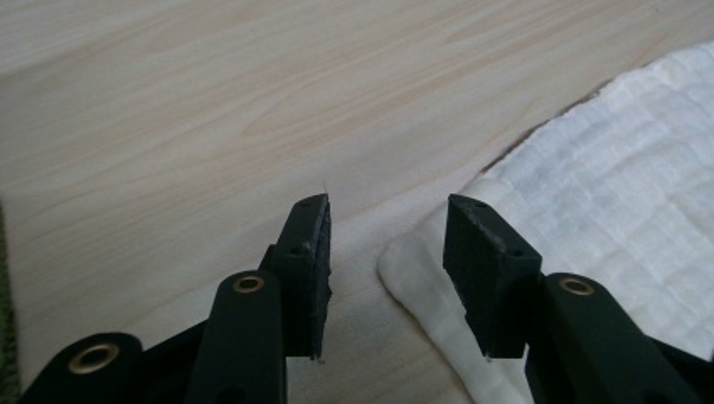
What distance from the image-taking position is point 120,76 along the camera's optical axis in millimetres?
160

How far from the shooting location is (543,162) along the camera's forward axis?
0.136m

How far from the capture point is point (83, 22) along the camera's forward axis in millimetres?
177

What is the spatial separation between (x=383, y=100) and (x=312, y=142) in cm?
3.5

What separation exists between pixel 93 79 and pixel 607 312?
0.655ft

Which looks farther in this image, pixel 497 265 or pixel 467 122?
pixel 467 122

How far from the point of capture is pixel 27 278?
0.119m

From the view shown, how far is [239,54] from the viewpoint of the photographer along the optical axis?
16.5 cm

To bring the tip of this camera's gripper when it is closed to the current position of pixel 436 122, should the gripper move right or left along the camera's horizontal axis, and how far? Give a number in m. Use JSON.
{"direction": "right", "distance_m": 0.022}

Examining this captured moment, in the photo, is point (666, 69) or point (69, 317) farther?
point (666, 69)

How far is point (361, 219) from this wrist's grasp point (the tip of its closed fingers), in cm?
1.6

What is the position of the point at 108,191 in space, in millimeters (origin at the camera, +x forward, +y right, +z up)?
(133, -91, 4)

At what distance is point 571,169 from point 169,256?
14.6 cm

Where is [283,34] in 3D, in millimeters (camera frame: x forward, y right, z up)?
(171, -34, 79)

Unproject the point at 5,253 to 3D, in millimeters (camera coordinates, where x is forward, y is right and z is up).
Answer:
(123, -119, -17)

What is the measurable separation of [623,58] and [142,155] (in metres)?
0.208

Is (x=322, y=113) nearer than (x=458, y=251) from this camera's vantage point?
No

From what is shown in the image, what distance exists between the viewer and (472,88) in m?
0.154

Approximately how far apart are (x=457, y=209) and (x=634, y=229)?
76 mm

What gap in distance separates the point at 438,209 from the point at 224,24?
0.445 ft

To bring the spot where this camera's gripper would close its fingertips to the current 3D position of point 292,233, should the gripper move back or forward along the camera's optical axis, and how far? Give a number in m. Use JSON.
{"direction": "back", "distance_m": 0.031}

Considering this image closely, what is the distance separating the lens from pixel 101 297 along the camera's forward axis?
0.116m

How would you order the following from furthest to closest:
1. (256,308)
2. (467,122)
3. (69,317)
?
(467,122)
(69,317)
(256,308)

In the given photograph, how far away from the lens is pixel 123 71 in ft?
0.529

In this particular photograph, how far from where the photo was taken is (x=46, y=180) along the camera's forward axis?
0.136 m

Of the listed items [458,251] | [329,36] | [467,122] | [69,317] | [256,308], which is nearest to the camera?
[256,308]

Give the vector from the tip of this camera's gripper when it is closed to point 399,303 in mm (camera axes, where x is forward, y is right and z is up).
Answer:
(0, 4, -24)
